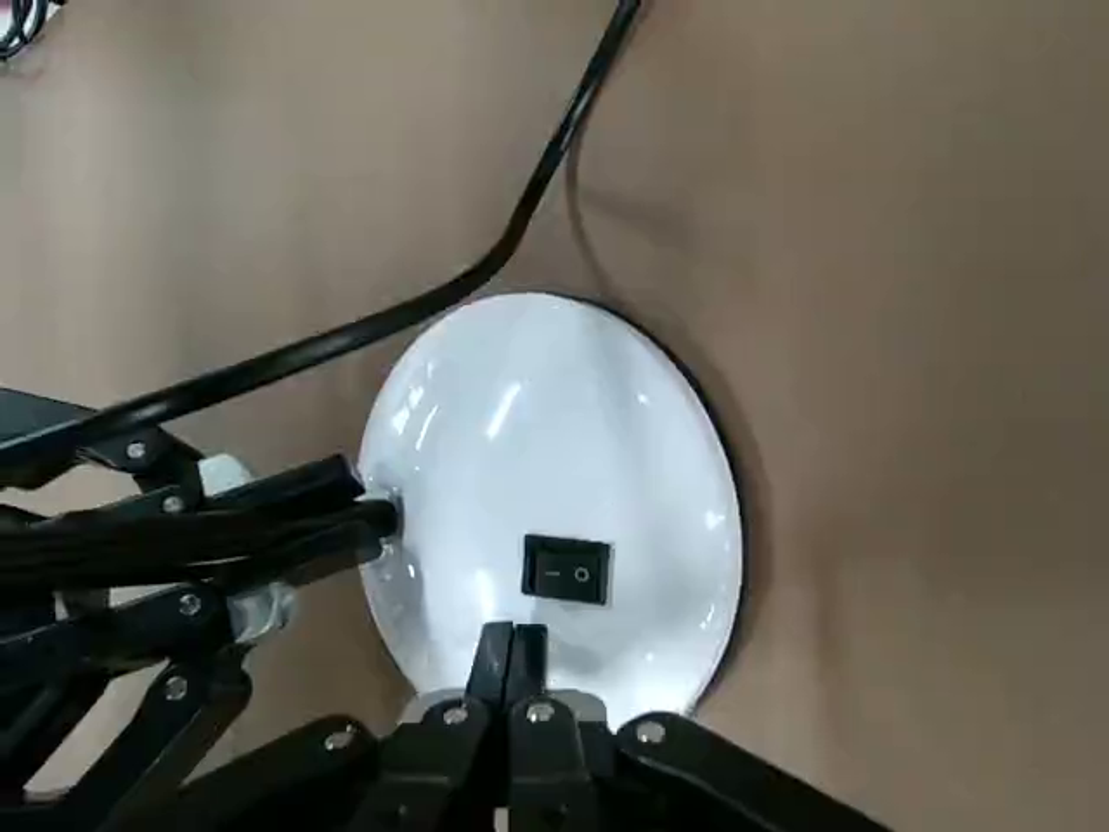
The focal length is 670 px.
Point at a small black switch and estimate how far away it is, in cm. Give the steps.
Pixel: (567, 569)
Edge pixels: (561, 601), (569, 537)
Span in the image = sqrt((569 - 561)**2 + (601 - 537)**2) = 64 px
Actual span ~ 1.8 cm
Depth = focal length * actual span / span in the image = 670 * 1.8 / 64 = 18.8 cm
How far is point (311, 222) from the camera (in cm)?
26.5
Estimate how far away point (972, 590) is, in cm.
13.8
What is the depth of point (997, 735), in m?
0.137
